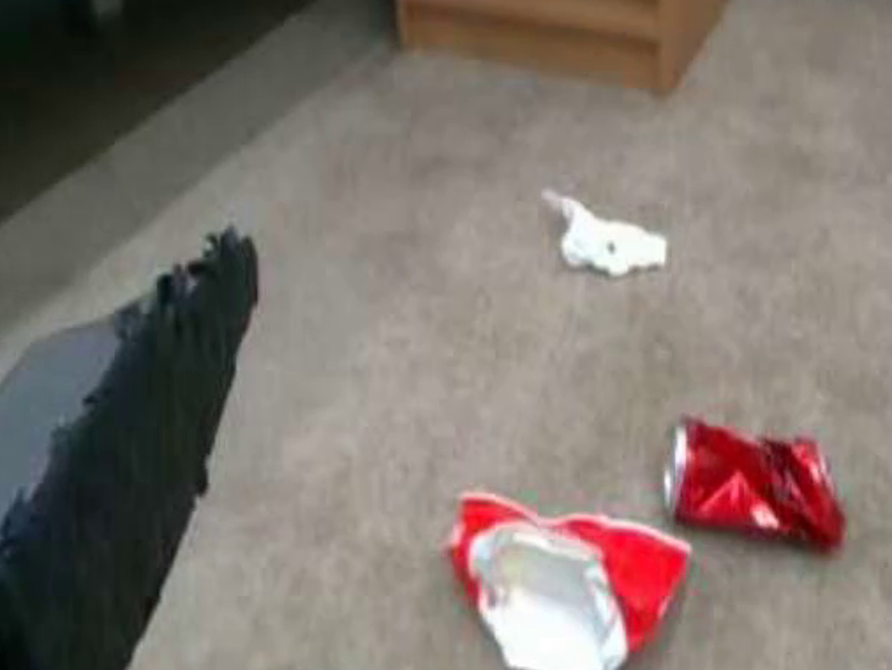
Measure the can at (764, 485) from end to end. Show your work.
True size ≈ 11.3 cm
Edges: (669, 466), (838, 500)
Size in pixels = √((838 − 669)² + (500 − 466)²) = 172 px
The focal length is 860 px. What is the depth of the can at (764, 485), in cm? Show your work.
Distance from the camera = focal length × true size / size in pixels = 860 × 11.3 / 172 = 56.5 cm
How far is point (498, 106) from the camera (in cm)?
107.7
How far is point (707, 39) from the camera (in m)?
1.19
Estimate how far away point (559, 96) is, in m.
1.09
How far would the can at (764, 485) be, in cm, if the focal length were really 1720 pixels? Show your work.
Distance from the camera = focal length × true size / size in pixels = 1720 × 11.3 / 172 = 113.0 cm
